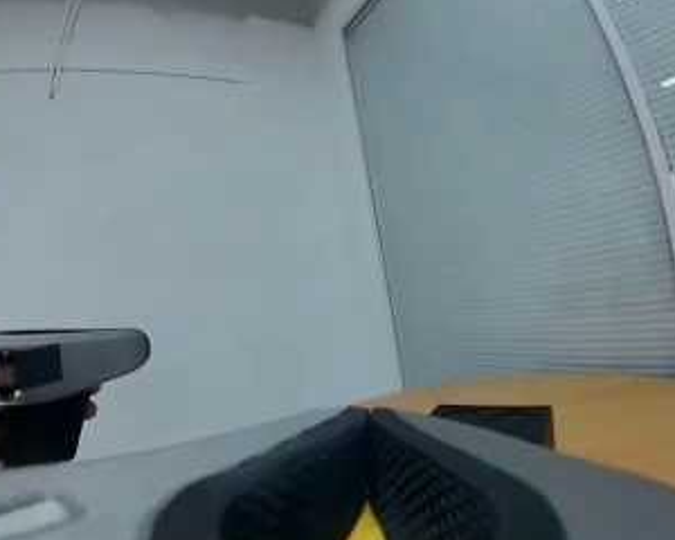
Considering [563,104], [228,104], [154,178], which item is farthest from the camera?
[228,104]

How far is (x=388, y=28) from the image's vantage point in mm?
1302

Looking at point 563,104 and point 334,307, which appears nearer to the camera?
point 563,104

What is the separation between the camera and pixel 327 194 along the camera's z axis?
1.68 meters

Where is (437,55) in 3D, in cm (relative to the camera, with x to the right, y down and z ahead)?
(36.5, -80.6, 109.3)

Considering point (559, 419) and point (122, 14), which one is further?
point (122, 14)

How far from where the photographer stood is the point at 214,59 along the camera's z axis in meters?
1.53

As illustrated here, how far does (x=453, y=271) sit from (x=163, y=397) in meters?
1.19

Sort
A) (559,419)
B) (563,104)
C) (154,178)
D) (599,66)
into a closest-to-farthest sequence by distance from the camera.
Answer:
1. (559,419)
2. (599,66)
3. (563,104)
4. (154,178)

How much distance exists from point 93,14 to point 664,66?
2.31 metres

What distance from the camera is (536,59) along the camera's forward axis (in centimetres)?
77.5

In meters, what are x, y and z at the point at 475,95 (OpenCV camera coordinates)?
(0.454, -0.578, 0.982)

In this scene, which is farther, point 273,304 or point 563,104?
point 273,304

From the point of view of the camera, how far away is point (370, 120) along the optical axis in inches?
58.69

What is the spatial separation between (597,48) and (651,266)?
0.58 m

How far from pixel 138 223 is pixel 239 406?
0.84 m

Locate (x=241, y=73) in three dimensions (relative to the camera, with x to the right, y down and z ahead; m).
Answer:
(-0.516, -1.011, 1.584)

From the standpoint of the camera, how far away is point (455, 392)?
0.87 m

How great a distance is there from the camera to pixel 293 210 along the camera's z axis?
1.59 meters

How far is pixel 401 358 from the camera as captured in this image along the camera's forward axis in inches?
58.70

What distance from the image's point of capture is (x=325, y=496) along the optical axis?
0.08 m

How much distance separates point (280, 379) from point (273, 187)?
86.1cm

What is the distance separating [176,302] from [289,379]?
1.842ft
